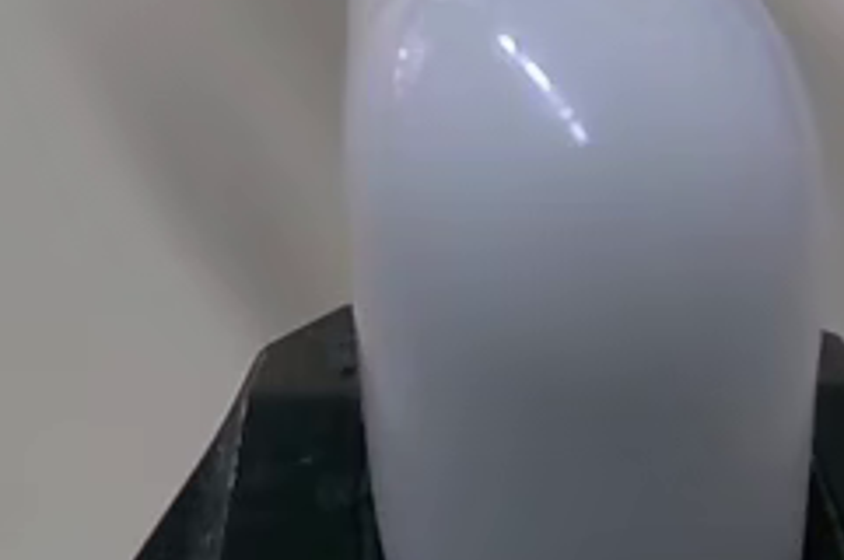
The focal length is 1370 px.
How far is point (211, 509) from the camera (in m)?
0.07
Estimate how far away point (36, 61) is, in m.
0.21
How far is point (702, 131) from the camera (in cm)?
5.9
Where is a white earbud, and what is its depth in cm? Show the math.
Position in the image: (583, 159)
Edges: (362, 370), (817, 350)
Apparent size = sqrt((817 - 362)^2 + (370 - 350)^2) = 455 px
Real size ≈ 2.1 cm
Distance = focal length * real size / apparent size = 1370 * 2.1 / 455 = 6.3 cm
